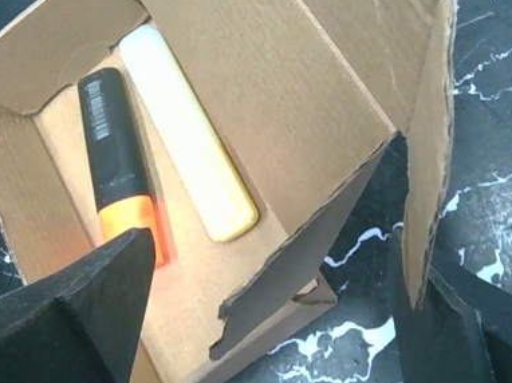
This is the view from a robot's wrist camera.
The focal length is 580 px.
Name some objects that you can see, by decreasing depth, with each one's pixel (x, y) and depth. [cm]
black and orange marker: [119, 178], 27.0 cm
white plastic stick: [207, 173], 25.7 cm

